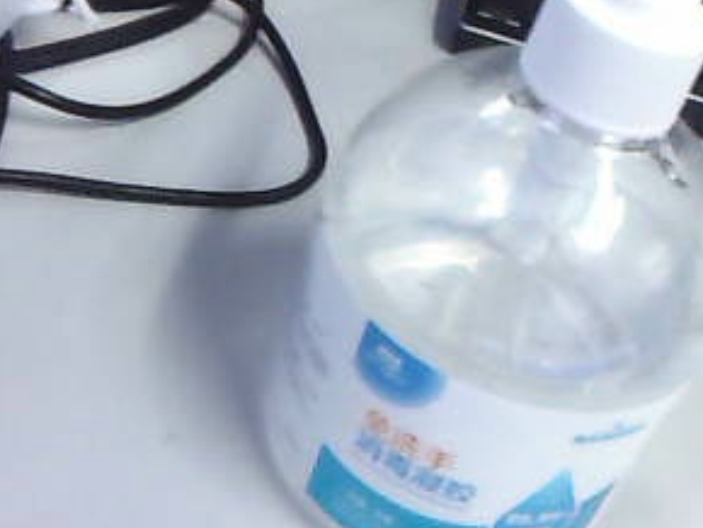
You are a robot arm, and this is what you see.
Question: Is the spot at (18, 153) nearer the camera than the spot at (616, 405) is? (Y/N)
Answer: N.

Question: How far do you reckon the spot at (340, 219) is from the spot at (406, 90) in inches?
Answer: 1.1 inches.

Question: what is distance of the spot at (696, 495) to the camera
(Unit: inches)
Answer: 10.9 inches.

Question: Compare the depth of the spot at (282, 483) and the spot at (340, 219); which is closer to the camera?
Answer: The spot at (340, 219).

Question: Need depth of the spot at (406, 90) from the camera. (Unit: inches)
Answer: 8.5 inches.

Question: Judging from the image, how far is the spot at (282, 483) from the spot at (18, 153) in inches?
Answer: 4.8 inches.

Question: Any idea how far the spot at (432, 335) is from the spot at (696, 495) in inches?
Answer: 4.5 inches.

